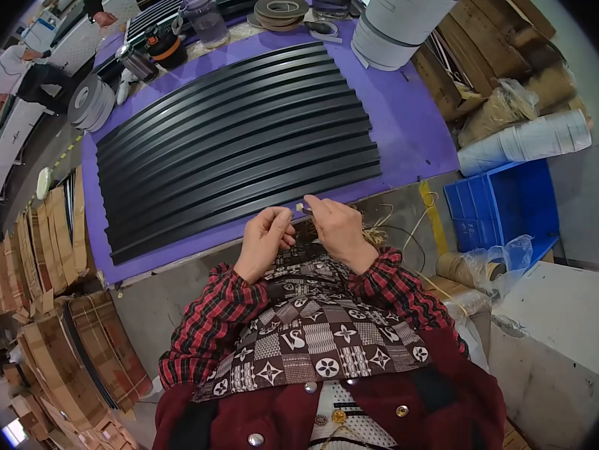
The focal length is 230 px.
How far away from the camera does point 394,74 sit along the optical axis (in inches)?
20.83

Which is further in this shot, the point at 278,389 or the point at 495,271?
the point at 495,271

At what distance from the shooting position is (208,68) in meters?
0.534

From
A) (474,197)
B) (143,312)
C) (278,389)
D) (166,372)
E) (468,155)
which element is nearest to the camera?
(278,389)

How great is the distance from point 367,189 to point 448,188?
100.6cm

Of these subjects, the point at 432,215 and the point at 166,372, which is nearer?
the point at 166,372

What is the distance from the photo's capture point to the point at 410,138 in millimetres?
519

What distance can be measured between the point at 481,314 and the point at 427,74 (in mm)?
1414

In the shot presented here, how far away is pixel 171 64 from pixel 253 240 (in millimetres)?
713

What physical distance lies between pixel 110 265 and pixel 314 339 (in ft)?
2.300

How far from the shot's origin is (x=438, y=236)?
4.104 ft

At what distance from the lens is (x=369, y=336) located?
7.96 inches

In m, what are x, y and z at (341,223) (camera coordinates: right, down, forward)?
(0.059, -0.002, 0.319)

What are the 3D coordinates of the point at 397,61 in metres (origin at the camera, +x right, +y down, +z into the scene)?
(0.291, -0.491, 0.512)

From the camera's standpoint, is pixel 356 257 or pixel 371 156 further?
pixel 371 156

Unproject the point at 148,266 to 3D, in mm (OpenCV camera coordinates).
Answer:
(-426, 112, 541)

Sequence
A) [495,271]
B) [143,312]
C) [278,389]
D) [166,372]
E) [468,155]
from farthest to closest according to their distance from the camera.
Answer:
[143,312] → [468,155] → [495,271] → [166,372] → [278,389]

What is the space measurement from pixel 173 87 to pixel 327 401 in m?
0.824

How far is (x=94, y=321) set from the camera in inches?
39.08

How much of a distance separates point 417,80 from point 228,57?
568mm

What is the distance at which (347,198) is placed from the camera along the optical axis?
22.05 inches

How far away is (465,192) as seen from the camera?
3.381ft

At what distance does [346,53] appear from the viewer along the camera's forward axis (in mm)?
526
